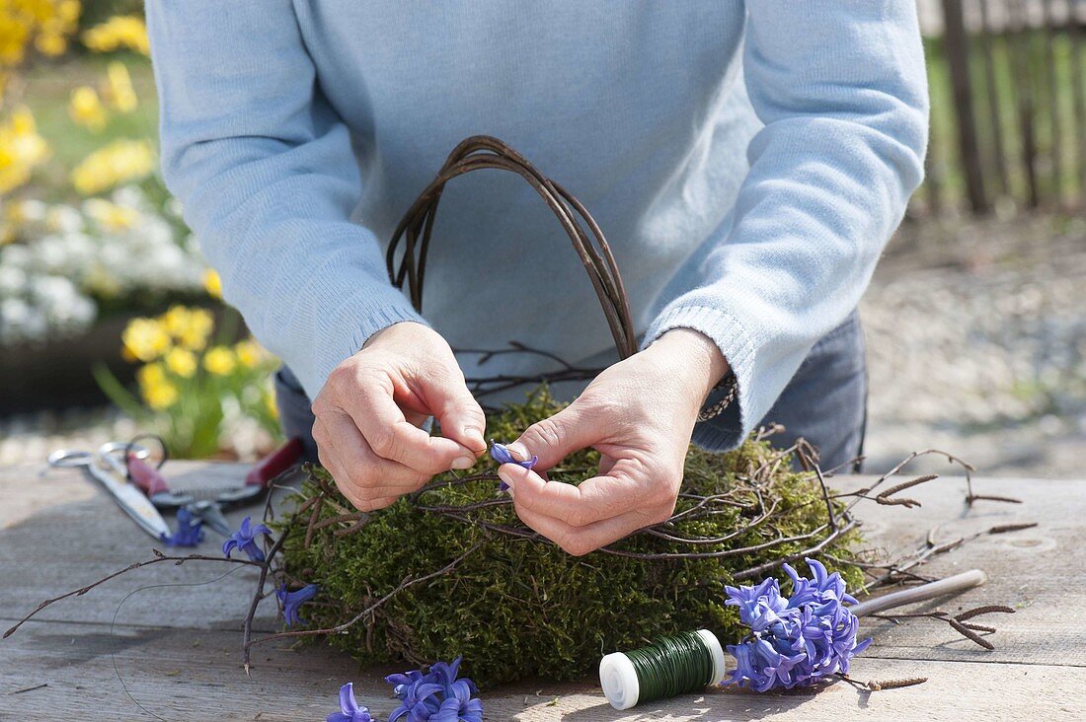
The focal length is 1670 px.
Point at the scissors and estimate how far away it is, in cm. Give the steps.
Pixel: (201, 495)
Edges: (99, 454), (290, 467)
Span in pixels = √((290 − 99)² + (467 − 454)²) = 191 px
Physical span ≈ 14.1 cm
Distance = focal length × physical span ÷ span in pixels = 1670 × 14.1 ÷ 191 = 123.3 cm
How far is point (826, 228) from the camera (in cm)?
94.7
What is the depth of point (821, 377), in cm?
124.5
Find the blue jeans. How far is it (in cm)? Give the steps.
Pixel: (796, 407)
Edges: (279, 416), (866, 398)
Span in pixels = √((866 − 279)² + (416 − 398)²) = 587 px
Physical span ≈ 44.4 cm
Distance = focal length × physical span ÷ span in pixels = 1670 × 44.4 ÷ 587 = 126.3 cm
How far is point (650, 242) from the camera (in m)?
1.175
